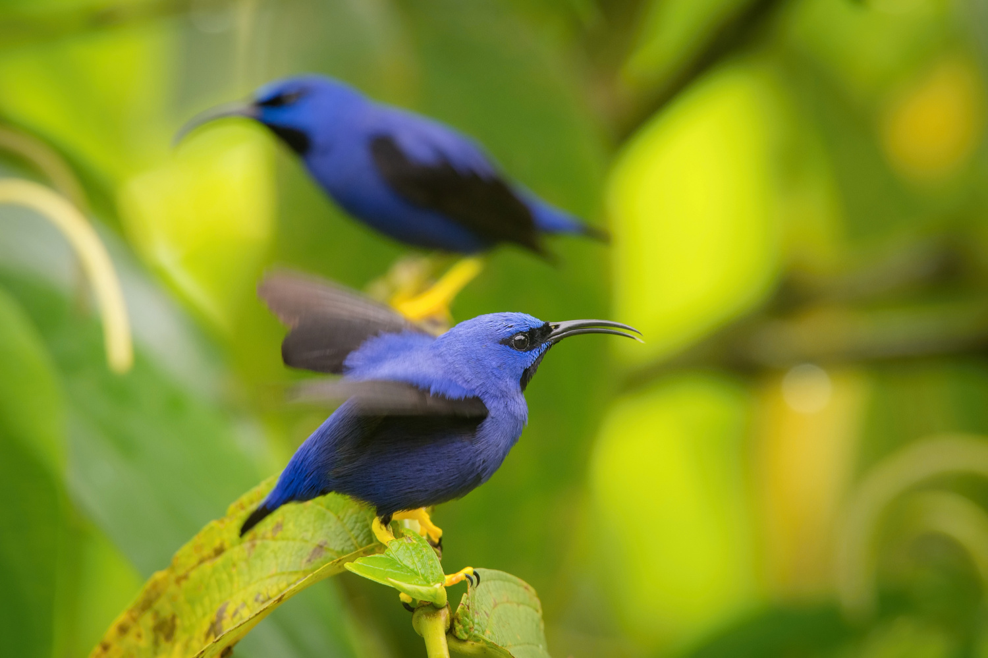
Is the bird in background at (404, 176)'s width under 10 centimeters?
Yes

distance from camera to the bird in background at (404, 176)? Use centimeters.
34.9 centimeters

